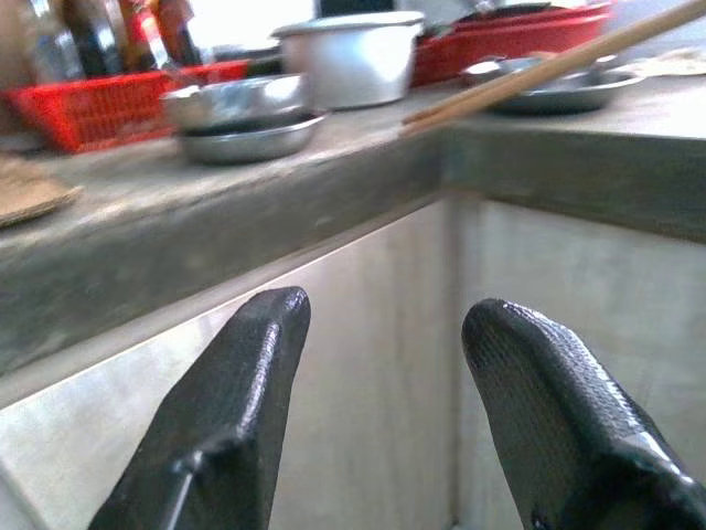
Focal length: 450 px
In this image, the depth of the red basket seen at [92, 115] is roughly 56 centimeters.
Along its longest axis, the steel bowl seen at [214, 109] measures 13 centimeters.
